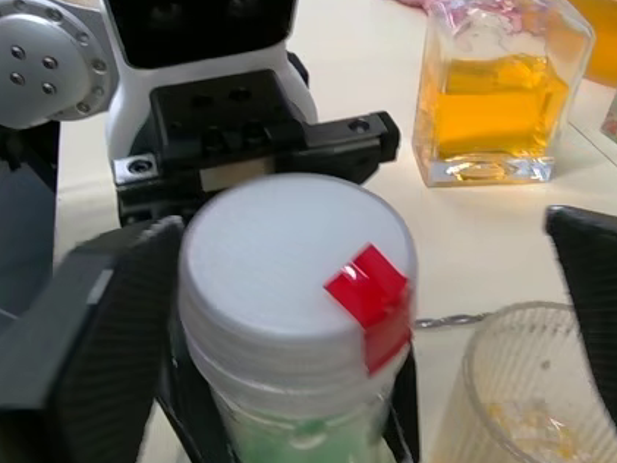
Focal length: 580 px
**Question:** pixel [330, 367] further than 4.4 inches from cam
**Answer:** no

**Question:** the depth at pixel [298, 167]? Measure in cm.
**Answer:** 14.6 centimeters

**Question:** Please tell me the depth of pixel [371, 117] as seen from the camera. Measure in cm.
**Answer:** 15.8 centimeters

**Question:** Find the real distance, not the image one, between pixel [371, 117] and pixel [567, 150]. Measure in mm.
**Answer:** 337 millimeters

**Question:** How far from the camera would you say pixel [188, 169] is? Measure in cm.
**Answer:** 13.9 centimeters

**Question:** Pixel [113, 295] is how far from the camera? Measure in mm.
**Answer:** 72 millimeters

